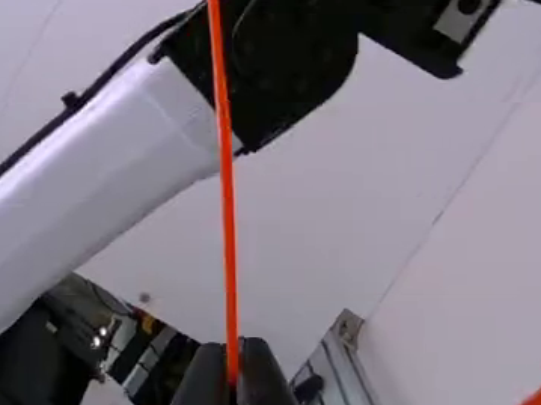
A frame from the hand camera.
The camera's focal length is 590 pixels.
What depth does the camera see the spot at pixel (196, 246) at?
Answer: approximately 33 inches
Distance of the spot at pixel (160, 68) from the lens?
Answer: approximately 9 inches
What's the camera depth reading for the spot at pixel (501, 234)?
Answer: approximately 28 inches
